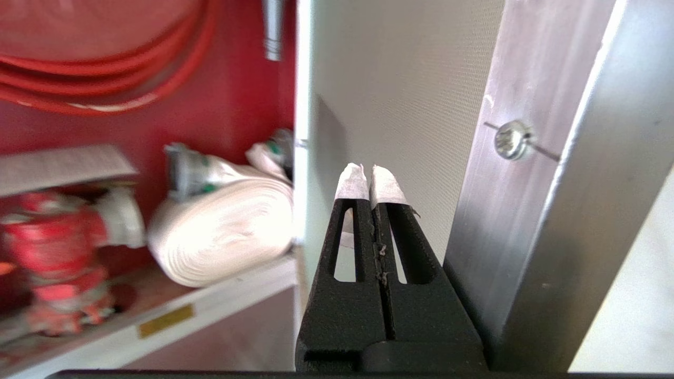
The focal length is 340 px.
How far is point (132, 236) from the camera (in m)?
0.56
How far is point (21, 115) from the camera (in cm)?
49.9
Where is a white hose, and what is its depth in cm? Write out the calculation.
Position in the image: (216, 233)
Edges: (172, 279), (272, 177)
Span in the image = √((272 - 172)² + (279 - 177)²) = 143 px
Physical span ≈ 26.5 cm
Depth = focal length × physical span / span in the image = 340 × 26.5 / 143 = 63.0 cm
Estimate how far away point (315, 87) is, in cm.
62.5
